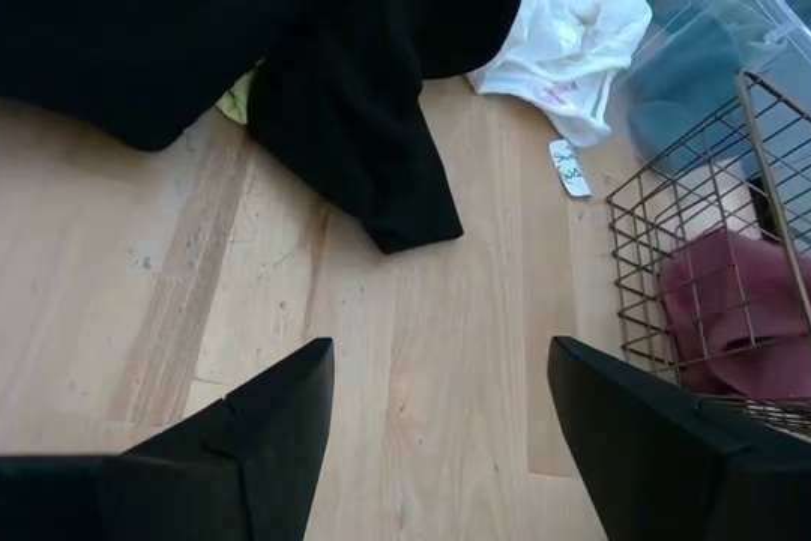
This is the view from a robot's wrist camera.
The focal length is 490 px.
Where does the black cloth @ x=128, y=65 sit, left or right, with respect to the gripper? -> left
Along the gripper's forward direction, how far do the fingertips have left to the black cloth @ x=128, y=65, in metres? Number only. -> 0.11
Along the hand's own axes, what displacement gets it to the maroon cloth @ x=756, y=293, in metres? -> right: 0.23, down: 0.07, forward: 0.19
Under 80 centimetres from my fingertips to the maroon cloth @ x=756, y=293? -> yes
